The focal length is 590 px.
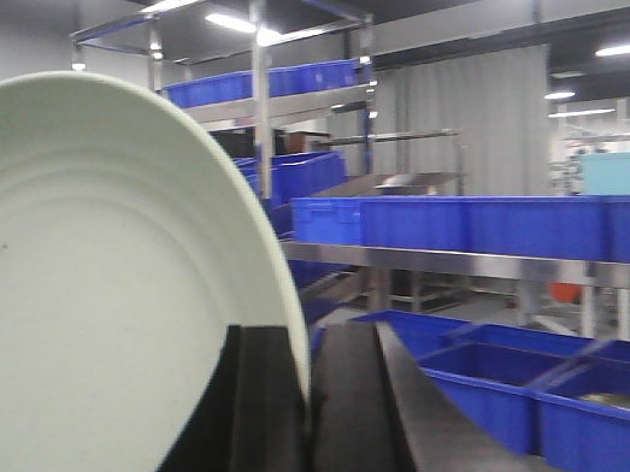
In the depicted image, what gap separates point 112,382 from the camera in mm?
185

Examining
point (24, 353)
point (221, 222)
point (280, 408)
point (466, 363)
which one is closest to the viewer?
point (280, 408)

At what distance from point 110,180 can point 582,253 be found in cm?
104.5

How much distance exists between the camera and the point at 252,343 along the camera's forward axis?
10.6 centimetres

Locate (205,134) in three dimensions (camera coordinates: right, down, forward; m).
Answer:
(-0.028, -0.027, 0.153)

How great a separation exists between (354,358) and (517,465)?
34 millimetres

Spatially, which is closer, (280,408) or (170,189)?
(280,408)

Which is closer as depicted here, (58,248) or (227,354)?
(227,354)

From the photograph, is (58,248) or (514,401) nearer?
(58,248)

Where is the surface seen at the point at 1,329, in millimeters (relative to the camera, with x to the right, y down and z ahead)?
(-102, 30, 197)

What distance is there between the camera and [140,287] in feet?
0.614

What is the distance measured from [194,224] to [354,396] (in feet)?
0.297

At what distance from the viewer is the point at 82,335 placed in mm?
190

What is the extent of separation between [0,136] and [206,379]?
0.343ft

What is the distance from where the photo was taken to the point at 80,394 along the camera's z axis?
7.34 inches

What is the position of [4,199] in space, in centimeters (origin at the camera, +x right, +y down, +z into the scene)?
(-10.5, -1.2, 20.0)

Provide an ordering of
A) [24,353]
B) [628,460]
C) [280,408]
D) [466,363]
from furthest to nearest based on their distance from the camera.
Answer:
[466,363]
[628,460]
[24,353]
[280,408]

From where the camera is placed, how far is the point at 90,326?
0.190 metres

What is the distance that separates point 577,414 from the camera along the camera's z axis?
1.043 metres

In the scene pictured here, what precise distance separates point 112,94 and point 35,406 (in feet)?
0.334

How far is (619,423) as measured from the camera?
3.375ft

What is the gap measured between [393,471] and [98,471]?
12.9cm

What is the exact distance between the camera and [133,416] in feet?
0.596
